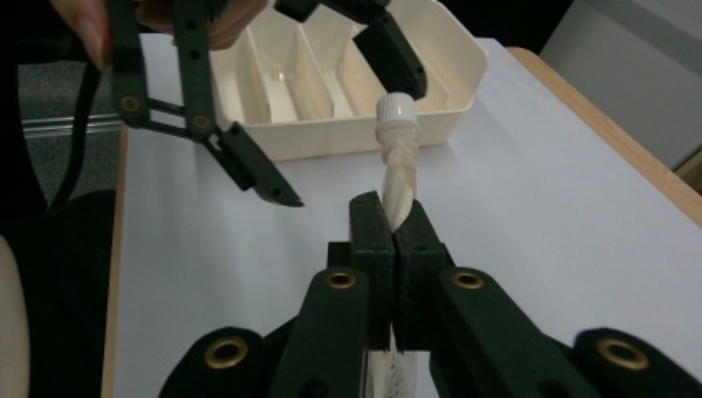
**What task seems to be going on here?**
Handling a white-capped item with grippers

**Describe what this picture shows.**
Black gripper jaws hold an item with a white ridged cap over a white table, with a second black gripper and a cream compartment tray nearby and part of a person's hand at the top.

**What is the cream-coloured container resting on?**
The cream-coloured container is resting on a white tabletop.

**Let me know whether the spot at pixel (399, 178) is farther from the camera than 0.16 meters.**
No

